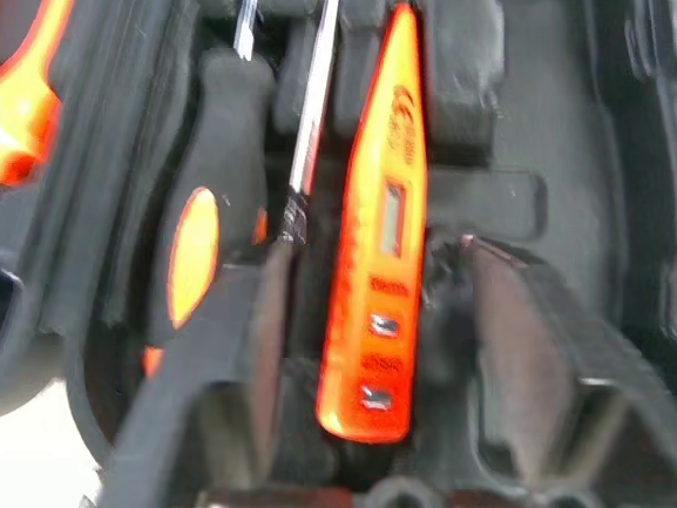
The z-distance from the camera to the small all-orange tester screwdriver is 10.1 centimeters.
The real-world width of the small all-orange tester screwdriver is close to 2.0 centimeters.
